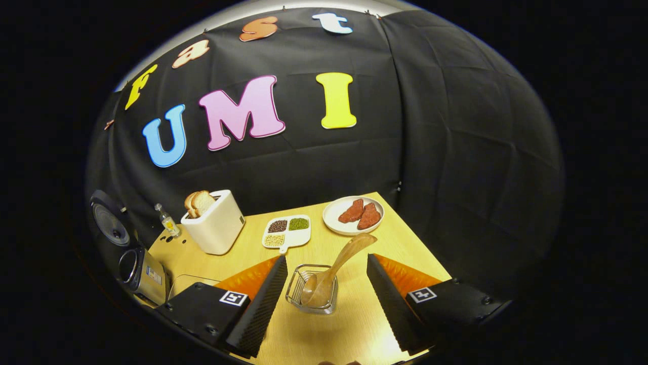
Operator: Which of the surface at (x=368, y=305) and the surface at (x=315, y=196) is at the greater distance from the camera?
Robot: Depth comparison of the surface at (x=368, y=305) and the surface at (x=315, y=196): the farther is the surface at (x=315, y=196).
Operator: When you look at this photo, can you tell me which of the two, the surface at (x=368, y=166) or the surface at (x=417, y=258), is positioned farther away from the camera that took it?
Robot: Between the surface at (x=368, y=166) and the surface at (x=417, y=258), the object deeper in the scene is the surface at (x=368, y=166).
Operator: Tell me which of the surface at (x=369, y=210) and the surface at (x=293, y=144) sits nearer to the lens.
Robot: Of the surface at (x=293, y=144) and the surface at (x=369, y=210), the one nearer the lens is the surface at (x=369, y=210).
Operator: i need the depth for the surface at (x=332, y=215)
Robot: The depth at the surface at (x=332, y=215) is 555 mm.
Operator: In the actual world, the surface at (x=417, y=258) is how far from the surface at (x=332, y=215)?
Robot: The distance separating the surface at (x=417, y=258) and the surface at (x=332, y=215) is roughly 324 mm.
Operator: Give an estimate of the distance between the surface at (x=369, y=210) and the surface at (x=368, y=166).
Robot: The actual distance between the surface at (x=369, y=210) and the surface at (x=368, y=166) is close to 344 mm.
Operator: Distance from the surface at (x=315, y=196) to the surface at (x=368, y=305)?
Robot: A straight line from the surface at (x=368, y=305) to the surface at (x=315, y=196) would be 594 mm long.
